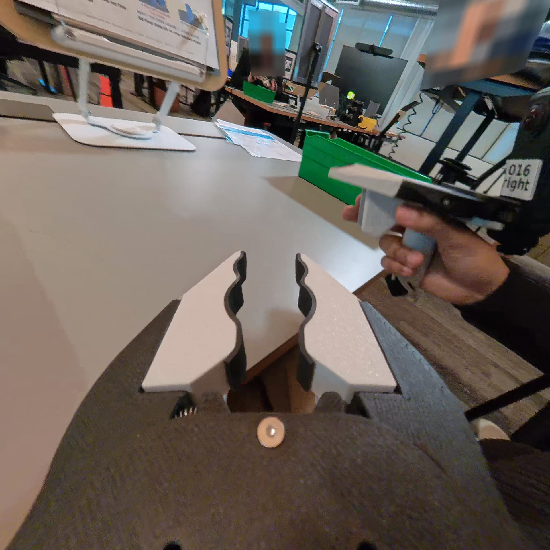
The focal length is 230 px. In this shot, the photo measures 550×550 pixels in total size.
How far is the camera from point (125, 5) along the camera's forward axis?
1.103 ft

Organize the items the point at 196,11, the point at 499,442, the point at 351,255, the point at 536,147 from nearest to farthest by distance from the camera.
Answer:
the point at 536,147, the point at 499,442, the point at 351,255, the point at 196,11

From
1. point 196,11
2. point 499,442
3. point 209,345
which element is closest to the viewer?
point 209,345

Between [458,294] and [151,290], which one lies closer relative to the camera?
[151,290]

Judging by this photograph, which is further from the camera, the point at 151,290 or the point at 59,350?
the point at 151,290

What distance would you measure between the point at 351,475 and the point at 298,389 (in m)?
0.168

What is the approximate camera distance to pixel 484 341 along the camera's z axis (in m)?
1.512

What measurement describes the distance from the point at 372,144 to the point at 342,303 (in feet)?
15.899

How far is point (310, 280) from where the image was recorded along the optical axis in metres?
0.106

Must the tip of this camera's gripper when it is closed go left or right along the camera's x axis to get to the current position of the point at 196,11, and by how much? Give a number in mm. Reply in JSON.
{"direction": "left", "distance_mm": 137}

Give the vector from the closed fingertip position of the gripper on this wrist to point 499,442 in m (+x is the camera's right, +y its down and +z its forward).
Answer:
(0.208, 0.170, 0.061)

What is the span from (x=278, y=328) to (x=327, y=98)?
13.877 ft

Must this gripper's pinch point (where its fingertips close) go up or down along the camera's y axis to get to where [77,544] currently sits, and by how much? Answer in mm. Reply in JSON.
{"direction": "down", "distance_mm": 57}

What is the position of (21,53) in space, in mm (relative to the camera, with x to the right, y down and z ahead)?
(-1281, -1119, 1165)

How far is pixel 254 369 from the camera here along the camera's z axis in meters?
0.189

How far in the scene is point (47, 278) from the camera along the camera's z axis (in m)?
0.190

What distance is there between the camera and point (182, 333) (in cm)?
7.8

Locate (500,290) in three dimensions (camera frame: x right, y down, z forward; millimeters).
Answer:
(218, 15, 223)

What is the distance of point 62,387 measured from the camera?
14.0cm

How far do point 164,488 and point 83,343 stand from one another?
0.540ft

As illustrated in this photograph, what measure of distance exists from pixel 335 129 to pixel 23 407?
3.831 meters

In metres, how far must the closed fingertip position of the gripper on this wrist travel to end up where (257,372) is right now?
0.109

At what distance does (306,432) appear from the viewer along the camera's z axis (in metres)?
0.050

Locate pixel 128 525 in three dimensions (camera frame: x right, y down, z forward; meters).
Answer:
(-0.024, 0.042, 0.038)

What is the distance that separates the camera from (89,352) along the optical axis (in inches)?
6.22

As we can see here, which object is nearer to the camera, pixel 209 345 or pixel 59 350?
pixel 209 345

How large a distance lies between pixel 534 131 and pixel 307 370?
262 millimetres
